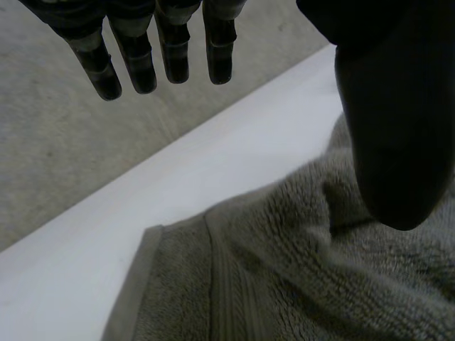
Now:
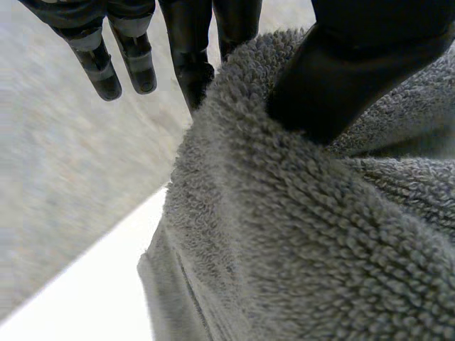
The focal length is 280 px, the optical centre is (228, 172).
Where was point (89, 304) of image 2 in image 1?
[75, 244]
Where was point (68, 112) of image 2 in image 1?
[71, 72]
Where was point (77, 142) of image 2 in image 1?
[78, 101]
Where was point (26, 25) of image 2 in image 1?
out of view
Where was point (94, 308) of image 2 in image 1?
[79, 247]
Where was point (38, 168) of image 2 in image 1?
[39, 121]
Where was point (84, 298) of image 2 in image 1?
[72, 240]
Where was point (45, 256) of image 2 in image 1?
[39, 202]
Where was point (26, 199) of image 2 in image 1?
[26, 148]
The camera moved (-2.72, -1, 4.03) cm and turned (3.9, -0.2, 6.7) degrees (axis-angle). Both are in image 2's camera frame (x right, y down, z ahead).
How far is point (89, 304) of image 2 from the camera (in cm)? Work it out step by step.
In image 1: (75, 244)
Lens distortion: small
With the camera's turn undone = (75, 244) rotated by (-3.9, 0.2, -6.7) degrees = (84, 282)
Parallax in y = 282 − 304 = -22 px
Pixels from centre = 282 − 172 = 110 px
Depth = (focal length × move down − pixels from centre × move ahead) ÷ parallax = (280 × (-1) − 110 × 4.03) ÷ (-22) = (-280 − 443.3) ÷ (-22) = -723.3 ÷ (-22) = 32.9 cm
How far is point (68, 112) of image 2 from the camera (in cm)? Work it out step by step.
In image 1: (71, 72)
Lens distortion: small
With the camera's turn undone = (71, 72) rotated by (-3.9, 0.2, -6.7) degrees = (66, 111)
Parallax in x = 66 − 68 = -2 px, too small to triangulate
Estimated depth ≈ 45.8 cm
